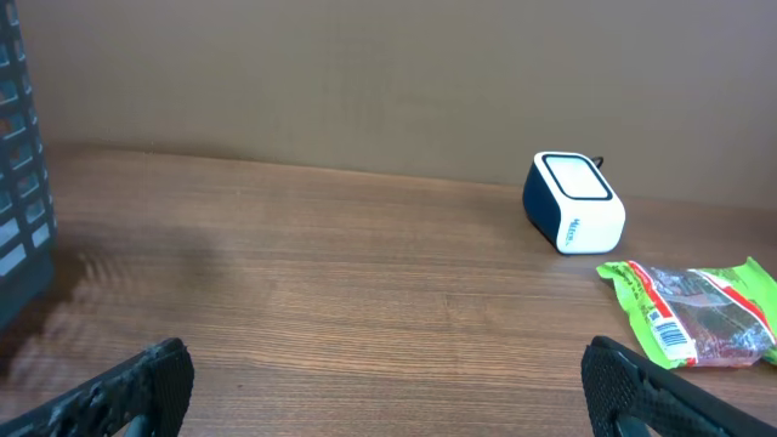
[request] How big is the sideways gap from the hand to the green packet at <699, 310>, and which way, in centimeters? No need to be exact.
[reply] 28 centimeters right
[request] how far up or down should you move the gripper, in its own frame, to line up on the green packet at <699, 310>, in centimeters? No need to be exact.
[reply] 15 centimeters down
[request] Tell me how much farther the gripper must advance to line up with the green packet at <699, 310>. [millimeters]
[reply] 209 millimeters
